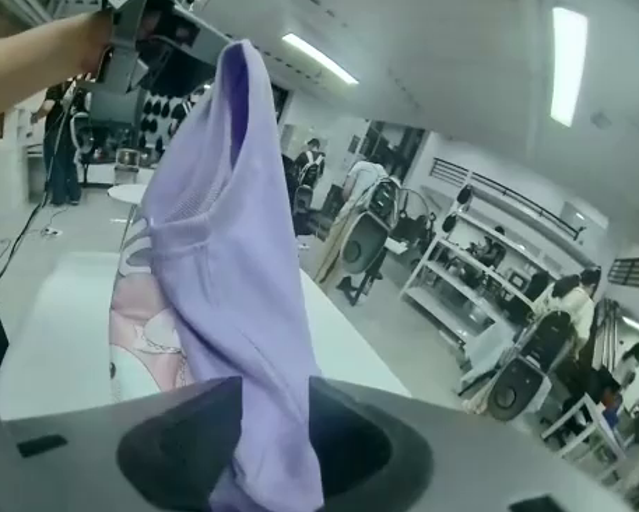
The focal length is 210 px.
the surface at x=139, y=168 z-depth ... 2.55 m
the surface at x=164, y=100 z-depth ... 2.57 m
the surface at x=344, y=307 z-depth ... 2.17 m
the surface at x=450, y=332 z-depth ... 2.72 m
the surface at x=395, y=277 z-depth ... 3.82 m
